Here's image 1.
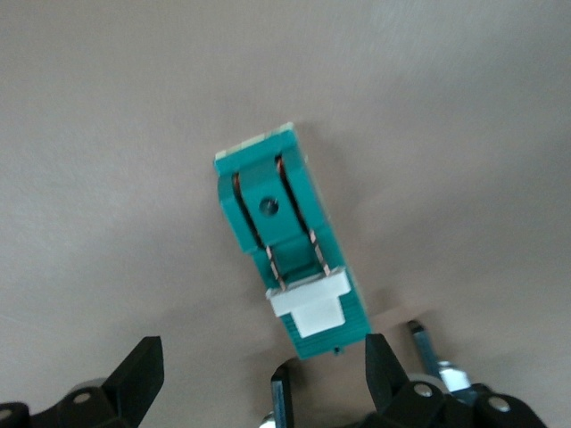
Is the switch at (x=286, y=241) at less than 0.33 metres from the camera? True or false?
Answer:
True
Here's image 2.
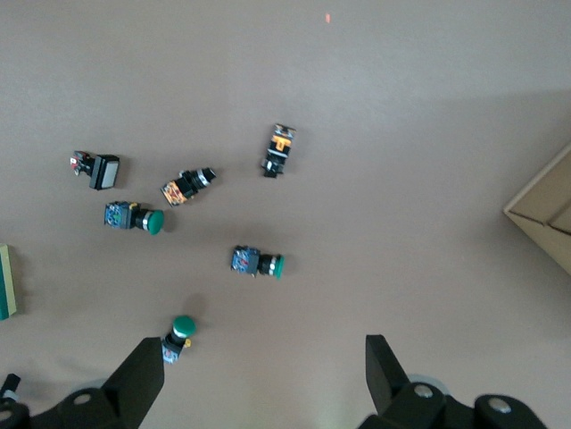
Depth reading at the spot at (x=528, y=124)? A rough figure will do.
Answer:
0.50 metres
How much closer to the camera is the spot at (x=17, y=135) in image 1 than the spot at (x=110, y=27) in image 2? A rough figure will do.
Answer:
0.27 metres
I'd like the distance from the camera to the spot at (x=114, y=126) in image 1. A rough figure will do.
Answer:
0.19 metres
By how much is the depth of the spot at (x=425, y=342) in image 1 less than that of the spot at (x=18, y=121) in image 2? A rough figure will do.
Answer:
0.30 metres
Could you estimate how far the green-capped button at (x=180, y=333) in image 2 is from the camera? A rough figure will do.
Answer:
0.55 metres
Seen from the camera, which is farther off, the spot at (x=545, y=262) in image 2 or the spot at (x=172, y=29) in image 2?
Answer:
The spot at (x=545, y=262) in image 2
